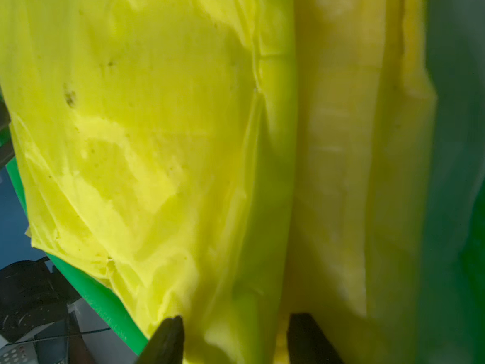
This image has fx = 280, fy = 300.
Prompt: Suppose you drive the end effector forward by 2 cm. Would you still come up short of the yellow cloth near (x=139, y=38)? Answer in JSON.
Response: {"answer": true}

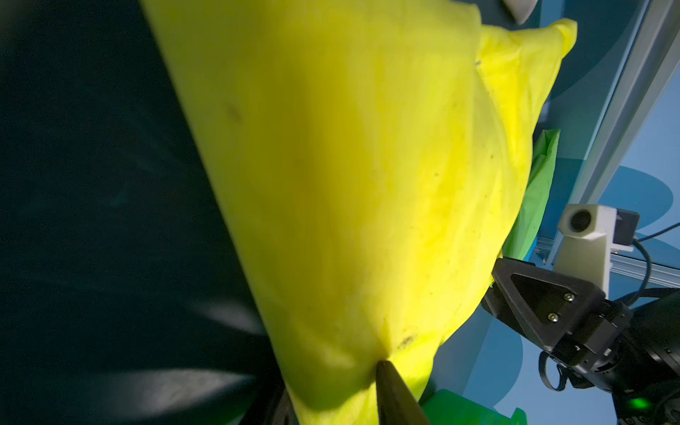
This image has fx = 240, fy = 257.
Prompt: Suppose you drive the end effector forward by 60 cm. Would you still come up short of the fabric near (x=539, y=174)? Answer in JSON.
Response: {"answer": false}

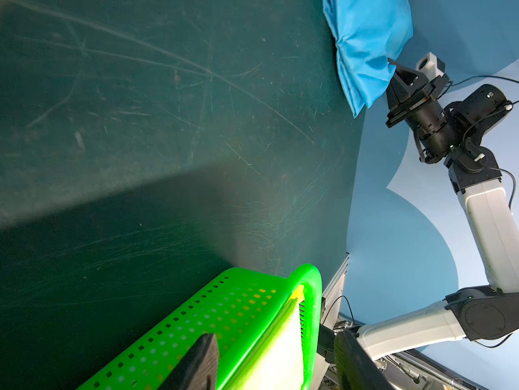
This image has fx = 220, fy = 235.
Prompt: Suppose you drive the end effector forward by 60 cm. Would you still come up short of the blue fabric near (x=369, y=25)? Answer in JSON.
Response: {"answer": false}

